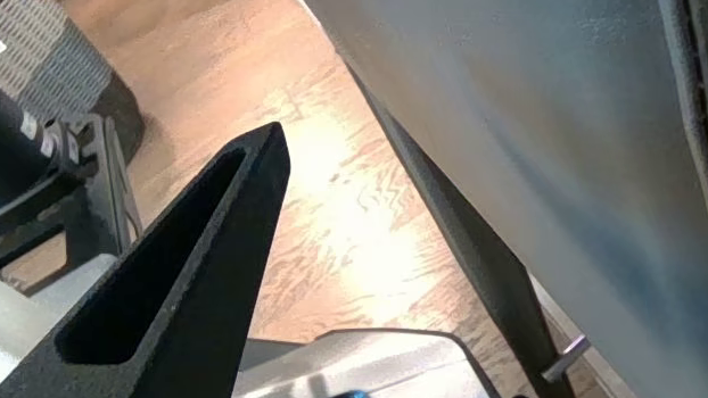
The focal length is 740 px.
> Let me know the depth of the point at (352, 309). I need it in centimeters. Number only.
105.4
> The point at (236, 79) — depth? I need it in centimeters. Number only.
160.0
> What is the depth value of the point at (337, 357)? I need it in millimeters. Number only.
608
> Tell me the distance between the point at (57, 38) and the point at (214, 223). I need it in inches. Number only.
57.9
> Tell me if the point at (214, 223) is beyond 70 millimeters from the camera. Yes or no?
yes
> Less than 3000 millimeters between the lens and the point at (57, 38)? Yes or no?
yes
